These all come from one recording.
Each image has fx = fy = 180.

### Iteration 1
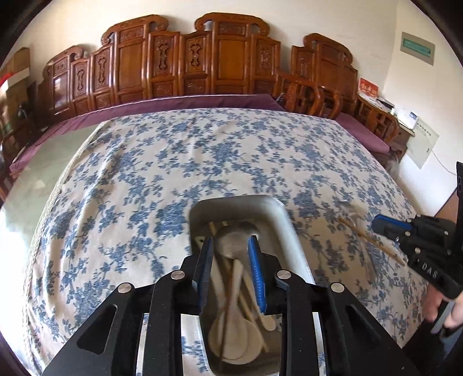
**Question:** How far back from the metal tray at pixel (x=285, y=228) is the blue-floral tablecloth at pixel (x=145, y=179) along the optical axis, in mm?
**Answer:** About 92 mm

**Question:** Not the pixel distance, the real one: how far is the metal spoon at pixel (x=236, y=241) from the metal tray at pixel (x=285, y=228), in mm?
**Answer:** About 66 mm

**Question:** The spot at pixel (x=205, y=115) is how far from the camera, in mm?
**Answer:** About 535 mm


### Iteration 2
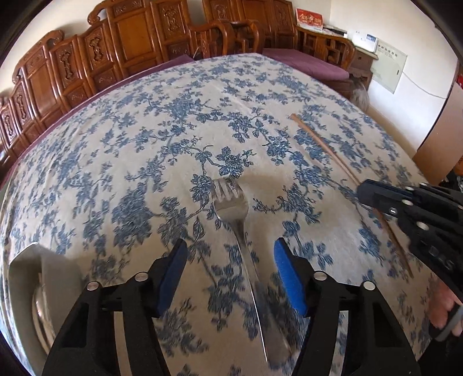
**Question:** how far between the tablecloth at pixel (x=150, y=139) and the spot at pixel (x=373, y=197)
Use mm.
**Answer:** About 262 mm

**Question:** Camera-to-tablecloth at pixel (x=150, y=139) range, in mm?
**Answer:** About 217 mm

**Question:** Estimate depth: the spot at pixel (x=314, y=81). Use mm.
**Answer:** About 324 mm

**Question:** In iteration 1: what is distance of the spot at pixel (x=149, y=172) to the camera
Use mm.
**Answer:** About 330 mm

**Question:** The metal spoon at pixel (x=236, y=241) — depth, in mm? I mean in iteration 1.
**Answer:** About 223 mm

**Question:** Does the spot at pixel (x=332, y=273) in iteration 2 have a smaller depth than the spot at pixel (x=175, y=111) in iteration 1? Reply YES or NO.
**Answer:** YES

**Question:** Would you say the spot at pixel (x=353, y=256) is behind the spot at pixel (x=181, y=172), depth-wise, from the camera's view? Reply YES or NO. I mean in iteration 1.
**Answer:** NO

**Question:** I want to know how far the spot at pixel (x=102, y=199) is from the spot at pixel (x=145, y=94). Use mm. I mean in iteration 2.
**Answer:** About 271 mm

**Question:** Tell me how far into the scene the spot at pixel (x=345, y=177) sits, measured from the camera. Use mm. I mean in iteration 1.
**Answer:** About 378 mm

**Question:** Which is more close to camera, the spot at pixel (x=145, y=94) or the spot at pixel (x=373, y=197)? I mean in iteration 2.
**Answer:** The spot at pixel (x=373, y=197)

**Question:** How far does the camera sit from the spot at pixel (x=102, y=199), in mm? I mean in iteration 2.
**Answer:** About 170 mm

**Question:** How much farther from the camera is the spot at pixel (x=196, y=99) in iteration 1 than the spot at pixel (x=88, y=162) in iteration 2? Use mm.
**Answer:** 767 mm

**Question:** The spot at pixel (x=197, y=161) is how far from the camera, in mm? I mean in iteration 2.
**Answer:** About 191 mm

